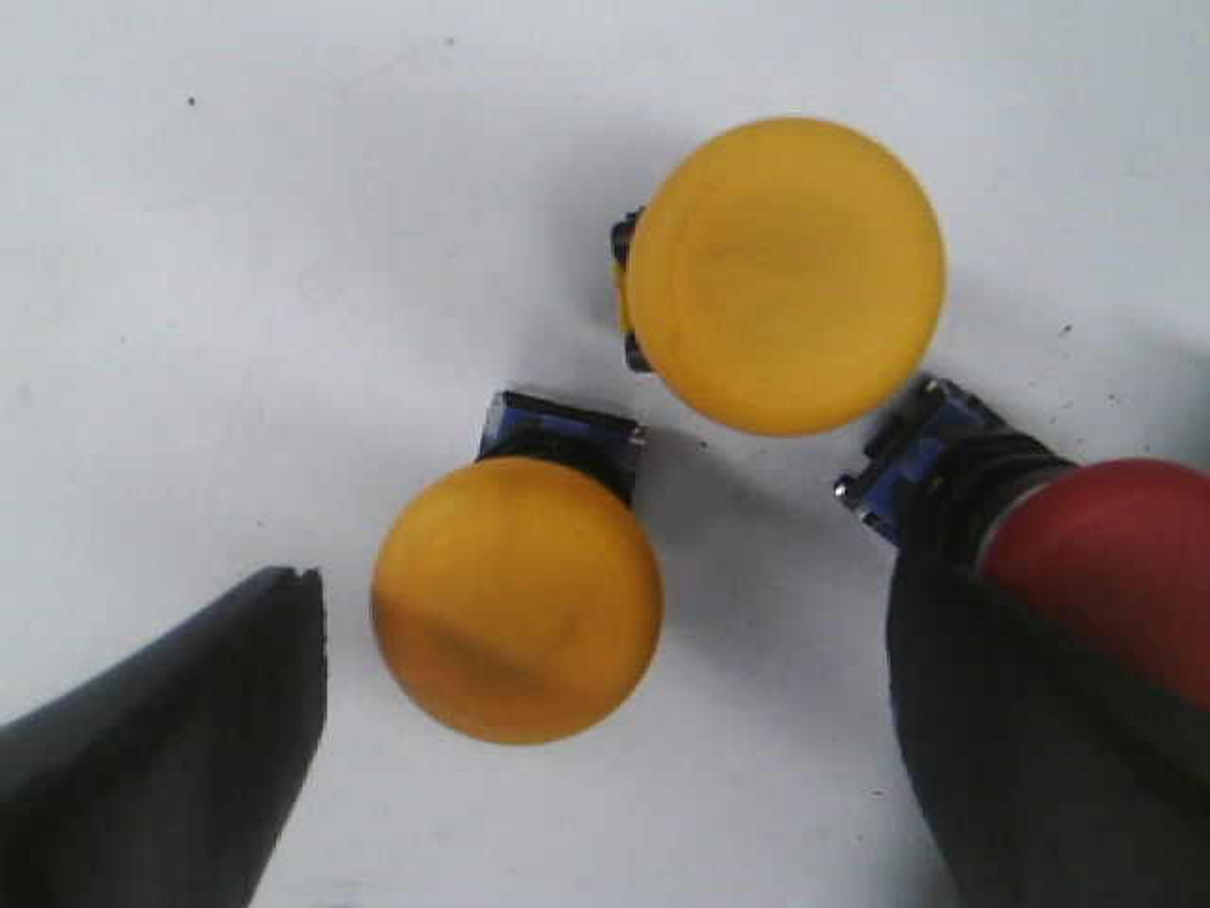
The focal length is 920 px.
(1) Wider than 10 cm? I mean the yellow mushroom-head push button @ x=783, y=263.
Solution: no
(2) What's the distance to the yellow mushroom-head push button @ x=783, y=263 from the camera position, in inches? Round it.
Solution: 4
